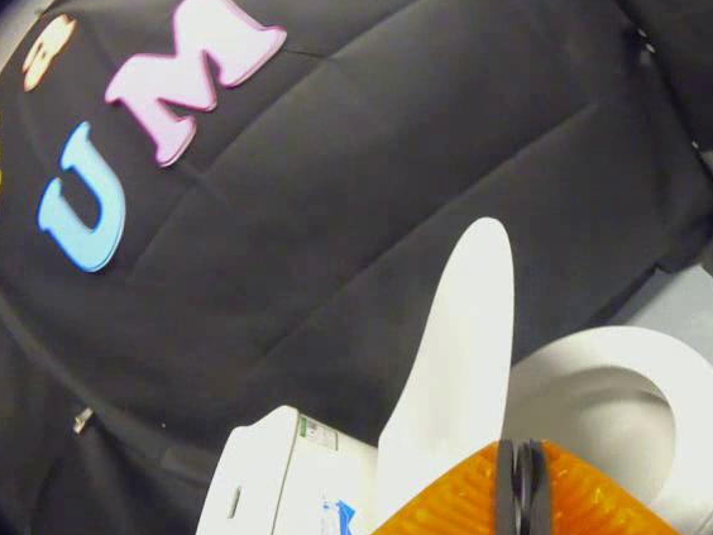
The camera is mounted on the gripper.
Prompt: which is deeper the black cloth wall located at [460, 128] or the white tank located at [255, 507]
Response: the black cloth wall

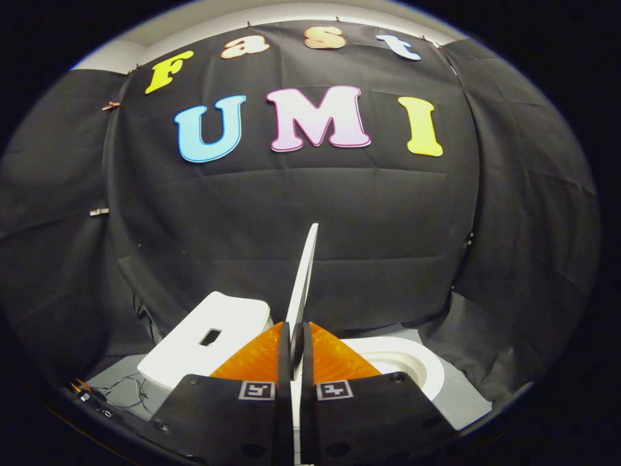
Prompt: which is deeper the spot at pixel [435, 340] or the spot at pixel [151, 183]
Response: the spot at pixel [435, 340]

